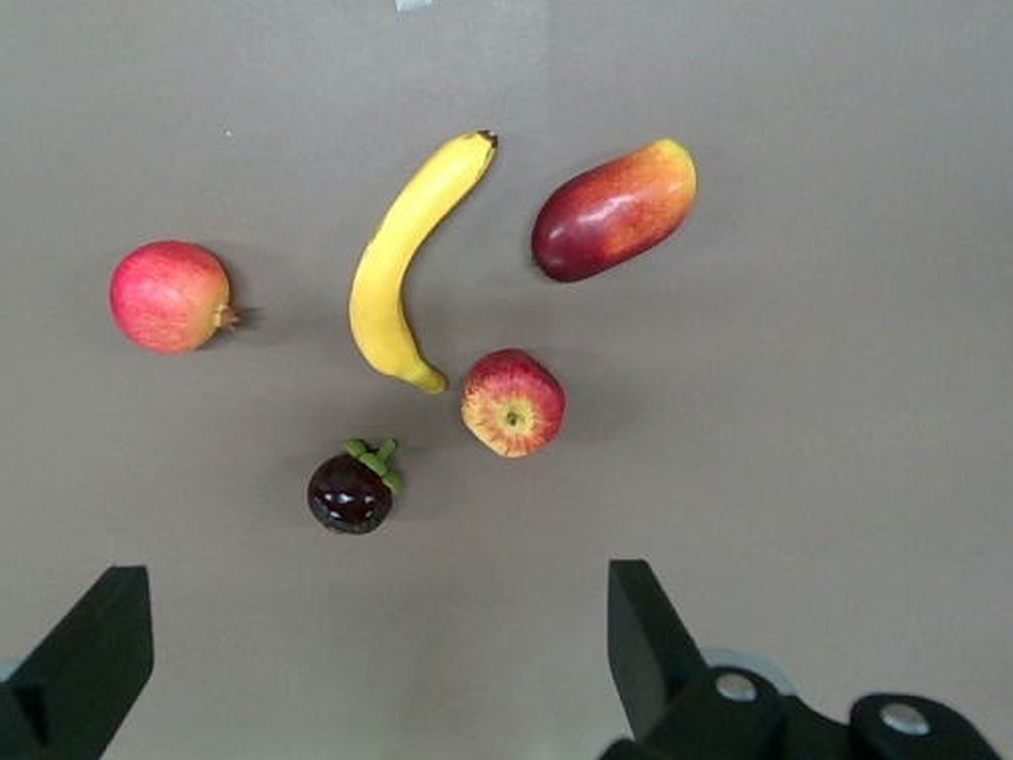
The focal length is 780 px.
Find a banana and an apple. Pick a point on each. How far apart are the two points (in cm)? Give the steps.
Banana: at (390, 261), depth: about 52.4 cm
Apple: at (512, 402), depth: about 51.7 cm
Difference across the image: about 12.4 cm
Depth difference = 52.4 - 51.7 = 0.7 cm
Distance = sqrt(difference across the image^2 + depth difference^2) = sqrt(12.4^2 + 0.7^2) = 12.4 cm
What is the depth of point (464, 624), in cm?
62.1
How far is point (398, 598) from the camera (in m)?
0.618
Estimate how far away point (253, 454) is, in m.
0.598
